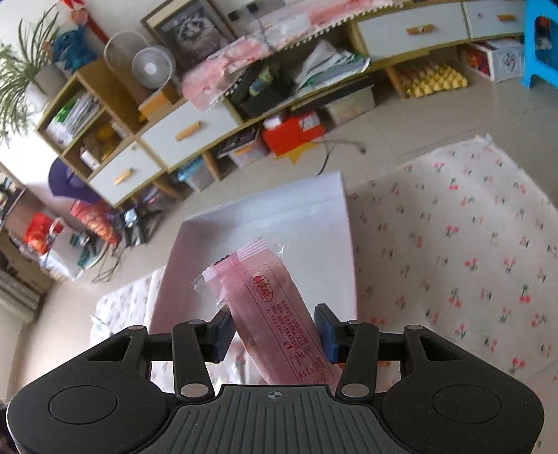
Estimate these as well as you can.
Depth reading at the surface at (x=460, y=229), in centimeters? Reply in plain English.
In camera coordinates, the surface at (x=460, y=229) has a depth of 24.5 cm.
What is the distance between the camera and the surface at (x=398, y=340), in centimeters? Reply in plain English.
The depth of the surface at (x=398, y=340) is 8.1 cm.
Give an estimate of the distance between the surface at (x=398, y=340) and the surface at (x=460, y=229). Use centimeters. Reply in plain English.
From the surface at (x=398, y=340) to the surface at (x=460, y=229) it is 22.6 cm.
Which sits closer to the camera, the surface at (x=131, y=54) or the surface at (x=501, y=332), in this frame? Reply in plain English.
From the camera's viewpoint, the closer of the surface at (x=131, y=54) and the surface at (x=501, y=332) is the surface at (x=501, y=332).
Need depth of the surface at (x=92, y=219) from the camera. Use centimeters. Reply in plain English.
The estimated depth of the surface at (x=92, y=219) from the camera is 126.1 cm.
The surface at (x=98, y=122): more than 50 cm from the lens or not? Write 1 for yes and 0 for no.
1
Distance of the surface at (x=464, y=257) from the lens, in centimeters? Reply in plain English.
The camera sees the surface at (x=464, y=257) at a depth of 22.6 cm.
